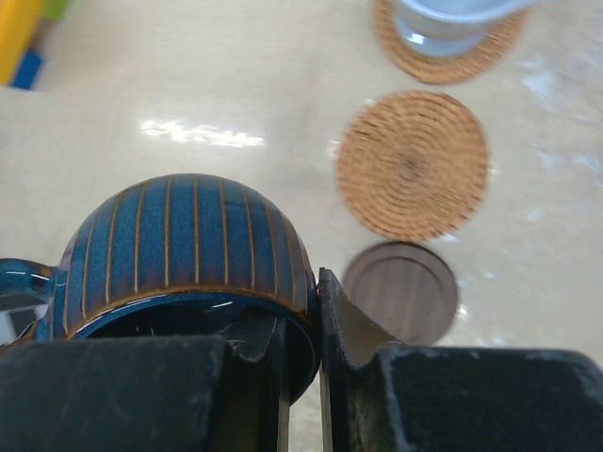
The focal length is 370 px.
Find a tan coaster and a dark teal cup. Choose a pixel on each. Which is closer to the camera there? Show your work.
Tan coaster: pixel (413, 160), depth: about 26.6 cm
Dark teal cup: pixel (200, 244), depth: about 9.1 cm
Compare the depths: 9.1 < 26.6
Closer: dark teal cup
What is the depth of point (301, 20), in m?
0.268
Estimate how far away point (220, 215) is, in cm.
9.9
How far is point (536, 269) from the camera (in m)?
0.268
